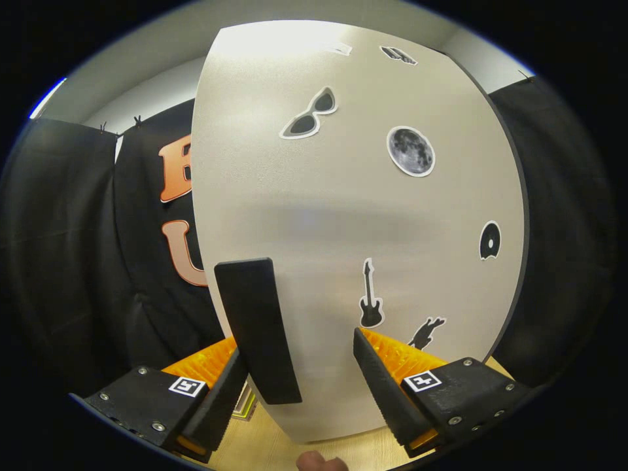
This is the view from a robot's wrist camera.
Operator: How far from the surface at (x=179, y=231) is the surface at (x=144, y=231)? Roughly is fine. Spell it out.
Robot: One hundred ninety-seven millimetres.
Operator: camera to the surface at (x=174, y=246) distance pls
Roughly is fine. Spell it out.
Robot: Six hundred fifty millimetres.
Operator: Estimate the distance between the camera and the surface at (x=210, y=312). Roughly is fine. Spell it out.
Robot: Six hundred fifty-seven millimetres.
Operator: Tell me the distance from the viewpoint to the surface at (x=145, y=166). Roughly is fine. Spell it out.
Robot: Six hundred fifty-three millimetres.
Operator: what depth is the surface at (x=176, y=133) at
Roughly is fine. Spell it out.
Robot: Six hundred forty-three millimetres.
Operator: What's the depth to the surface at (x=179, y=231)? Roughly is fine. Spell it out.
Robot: Six hundred forty-six millimetres.
